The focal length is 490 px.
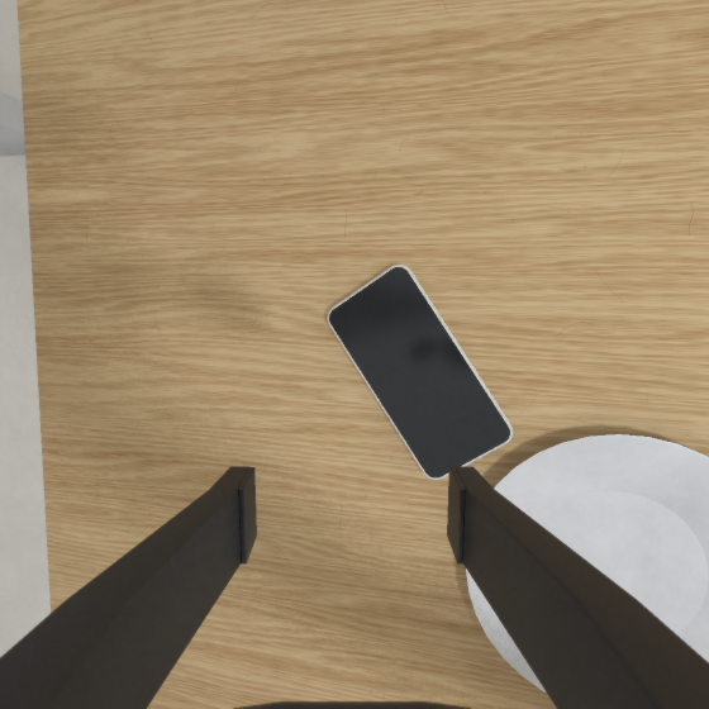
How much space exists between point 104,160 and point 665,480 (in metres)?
0.512

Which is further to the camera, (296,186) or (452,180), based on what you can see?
(296,186)

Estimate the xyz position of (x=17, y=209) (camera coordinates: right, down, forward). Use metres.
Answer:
(-0.911, -0.391, 1.322)

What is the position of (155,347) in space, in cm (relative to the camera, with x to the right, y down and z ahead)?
(-17.7, -0.6, 43.5)

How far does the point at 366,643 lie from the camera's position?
41.8 centimetres

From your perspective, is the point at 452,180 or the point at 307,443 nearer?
the point at 452,180

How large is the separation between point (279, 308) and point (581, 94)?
26.8 centimetres

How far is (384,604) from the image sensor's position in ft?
1.346

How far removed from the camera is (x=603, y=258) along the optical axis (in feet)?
1.128

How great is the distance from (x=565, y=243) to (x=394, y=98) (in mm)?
165

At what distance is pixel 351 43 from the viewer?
368 millimetres

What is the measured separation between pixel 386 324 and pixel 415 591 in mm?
221

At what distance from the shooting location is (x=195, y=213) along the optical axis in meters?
0.412

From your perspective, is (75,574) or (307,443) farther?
(75,574)

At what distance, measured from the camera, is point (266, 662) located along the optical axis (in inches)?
17.44

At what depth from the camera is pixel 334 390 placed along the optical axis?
0.400 m

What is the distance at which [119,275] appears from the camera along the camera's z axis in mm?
436
